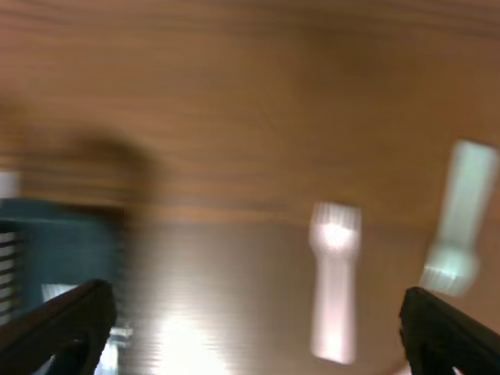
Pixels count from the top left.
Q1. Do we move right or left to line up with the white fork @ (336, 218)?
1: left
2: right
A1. 2

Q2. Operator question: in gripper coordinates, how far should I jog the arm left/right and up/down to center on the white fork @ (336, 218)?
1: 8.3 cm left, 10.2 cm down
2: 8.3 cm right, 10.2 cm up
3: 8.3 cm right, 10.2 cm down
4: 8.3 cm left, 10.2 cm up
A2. 3

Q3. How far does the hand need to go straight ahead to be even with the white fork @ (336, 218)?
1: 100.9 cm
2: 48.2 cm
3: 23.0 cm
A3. 3

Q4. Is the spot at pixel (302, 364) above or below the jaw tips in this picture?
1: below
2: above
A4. 1

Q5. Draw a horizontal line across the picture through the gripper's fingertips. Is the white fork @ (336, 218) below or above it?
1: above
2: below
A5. 1

